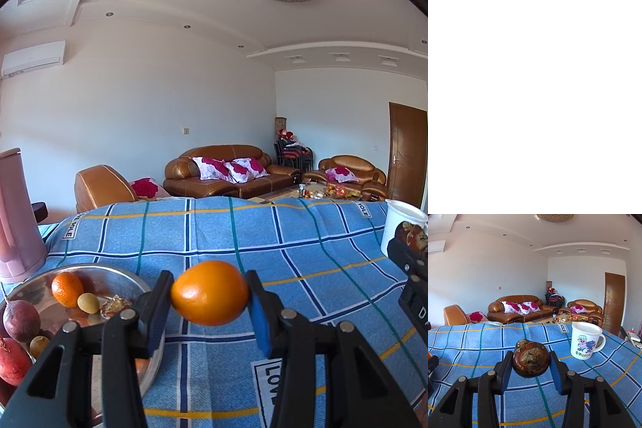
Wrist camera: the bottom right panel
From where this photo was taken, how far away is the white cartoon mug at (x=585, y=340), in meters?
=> 0.247 m
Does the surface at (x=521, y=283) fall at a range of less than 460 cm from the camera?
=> Yes
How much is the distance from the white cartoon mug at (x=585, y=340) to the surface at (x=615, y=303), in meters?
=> 4.145 m
